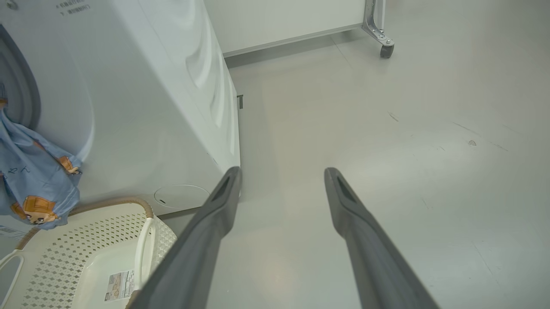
Question: How much distance separates the camera from the caster at 386,50? Measure in centimeters. Reply in plain English.
Answer: It's 75 centimetres away.

Question: What's the camera's distance to the point at 245,130? Measure in centimeters. Reply in plain English.
Answer: 64 centimetres or so.

Question: Let me know the depth of the washing machine at 150,107. Measure in centimeters. Reply in plain English.
Answer: Estimated at 26 centimetres.

Question: Do you think the point at 271,18 or the point at 310,166 is closer to the camera? Reply in plain English.
Answer: The point at 310,166 is closer to the camera.

Question: How much farther away does the point at 465,267 sit than the point at 62,200? Measure in centimeters. Reply in plain English.
Answer: Just about 6 centimetres.

Question: Which is the more faraway one, the basket at 56,258 or the point at 151,254? Reply in plain English.
Answer: The basket at 56,258 is the more distant one.

Question: What's the depth to the point at 65,11? Measure in centimeters. Reply in plain English.
Answer: 17 centimetres.

